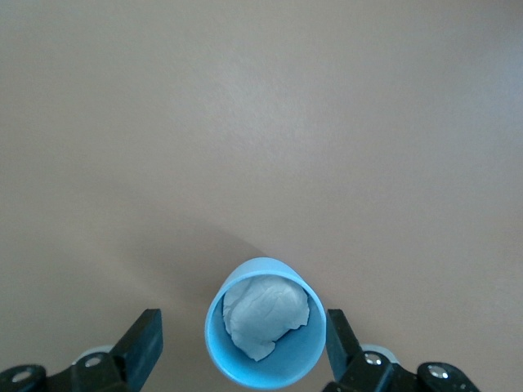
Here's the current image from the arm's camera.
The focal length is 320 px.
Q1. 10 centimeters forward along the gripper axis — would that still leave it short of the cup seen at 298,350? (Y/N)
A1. N

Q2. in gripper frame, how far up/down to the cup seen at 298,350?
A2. down: 5.5 centimeters

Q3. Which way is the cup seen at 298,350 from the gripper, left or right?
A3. right

